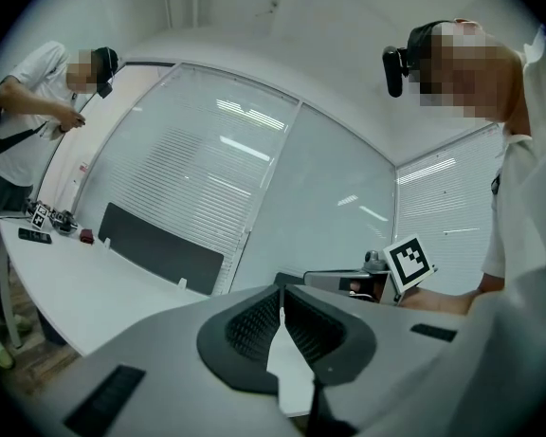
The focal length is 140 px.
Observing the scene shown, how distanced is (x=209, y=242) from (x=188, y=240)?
124 millimetres

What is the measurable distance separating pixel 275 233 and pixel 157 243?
2.199 ft

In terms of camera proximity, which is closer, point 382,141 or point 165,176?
point 165,176

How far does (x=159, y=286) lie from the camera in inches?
22.32

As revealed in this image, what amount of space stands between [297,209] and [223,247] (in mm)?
509

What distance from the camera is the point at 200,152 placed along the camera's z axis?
0.814 metres

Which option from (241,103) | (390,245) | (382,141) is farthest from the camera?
(382,141)

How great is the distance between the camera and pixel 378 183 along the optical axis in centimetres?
115.8

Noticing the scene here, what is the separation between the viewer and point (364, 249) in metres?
1.009

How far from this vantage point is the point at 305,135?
1.019 m

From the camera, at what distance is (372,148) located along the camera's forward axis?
47.99 inches

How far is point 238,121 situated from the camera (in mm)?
903

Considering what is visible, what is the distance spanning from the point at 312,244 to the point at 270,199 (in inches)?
15.55

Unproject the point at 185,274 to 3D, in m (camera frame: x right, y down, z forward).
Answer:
(-0.471, 0.300, 0.681)

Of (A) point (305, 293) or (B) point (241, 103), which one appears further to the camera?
(B) point (241, 103)

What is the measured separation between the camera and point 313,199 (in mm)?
950

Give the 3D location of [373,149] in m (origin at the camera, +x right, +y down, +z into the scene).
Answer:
(1.066, -0.738, 1.225)

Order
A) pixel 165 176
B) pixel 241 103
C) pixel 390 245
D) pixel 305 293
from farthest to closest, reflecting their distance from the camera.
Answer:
pixel 390 245 → pixel 241 103 → pixel 165 176 → pixel 305 293

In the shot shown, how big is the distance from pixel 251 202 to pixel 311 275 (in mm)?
704

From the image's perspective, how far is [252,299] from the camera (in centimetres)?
8.3

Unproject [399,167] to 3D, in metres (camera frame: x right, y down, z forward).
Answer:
(1.448, -0.589, 1.246)

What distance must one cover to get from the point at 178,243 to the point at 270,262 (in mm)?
523

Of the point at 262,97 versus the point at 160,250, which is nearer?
the point at 160,250
